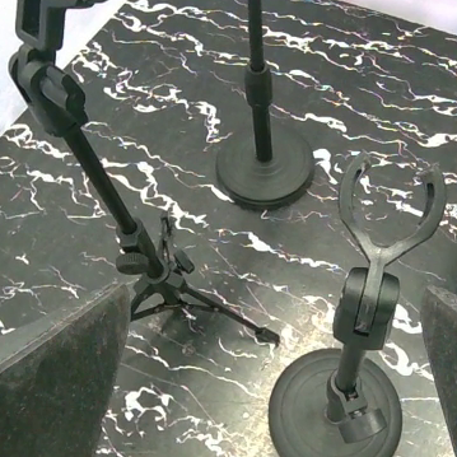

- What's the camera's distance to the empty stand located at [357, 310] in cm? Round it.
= 18
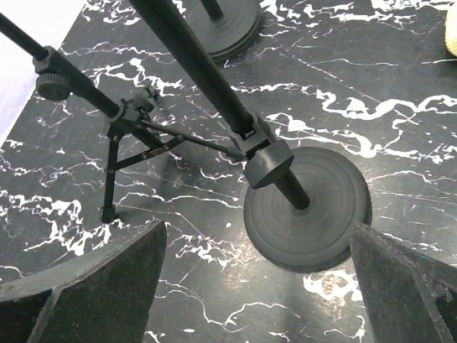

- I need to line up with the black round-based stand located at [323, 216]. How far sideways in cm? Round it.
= right 5
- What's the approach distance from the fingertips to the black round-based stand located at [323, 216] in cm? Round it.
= 8
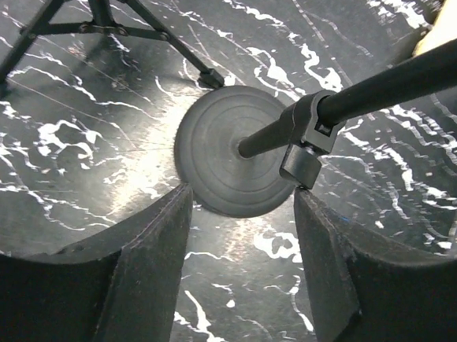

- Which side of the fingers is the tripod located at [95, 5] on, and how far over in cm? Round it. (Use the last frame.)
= left 10
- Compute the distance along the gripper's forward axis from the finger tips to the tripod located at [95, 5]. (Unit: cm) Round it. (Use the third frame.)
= 13
